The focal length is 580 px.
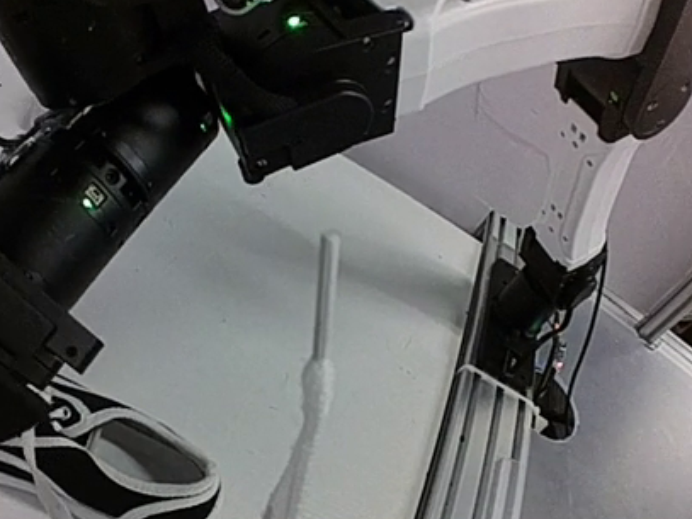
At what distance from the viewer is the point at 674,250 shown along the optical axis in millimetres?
746

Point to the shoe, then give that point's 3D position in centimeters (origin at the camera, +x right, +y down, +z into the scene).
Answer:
(130,490), at (-11.9, 12.9, 28.9)

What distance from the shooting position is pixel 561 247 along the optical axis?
1.742ft

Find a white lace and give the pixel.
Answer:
[306,419]

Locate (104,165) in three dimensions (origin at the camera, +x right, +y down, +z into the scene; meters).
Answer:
(-0.088, -0.035, 0.198)

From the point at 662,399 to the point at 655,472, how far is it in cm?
14.8

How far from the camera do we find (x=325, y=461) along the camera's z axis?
1.449ft

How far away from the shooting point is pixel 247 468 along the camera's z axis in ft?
1.34

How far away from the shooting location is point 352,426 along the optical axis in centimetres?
48.0

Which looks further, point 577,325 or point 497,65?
point 577,325

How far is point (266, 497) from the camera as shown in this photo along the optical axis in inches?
15.70

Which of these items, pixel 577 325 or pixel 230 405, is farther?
pixel 577 325

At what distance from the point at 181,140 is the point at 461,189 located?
62.4cm

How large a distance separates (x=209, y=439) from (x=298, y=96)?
291mm

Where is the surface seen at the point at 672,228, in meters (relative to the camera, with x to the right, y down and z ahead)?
(0.461, -0.047, 0.731)

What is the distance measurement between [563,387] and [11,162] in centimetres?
61.0

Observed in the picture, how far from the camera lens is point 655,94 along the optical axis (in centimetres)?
32.6

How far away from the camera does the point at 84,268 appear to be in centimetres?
19.6

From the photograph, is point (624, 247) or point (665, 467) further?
point (624, 247)
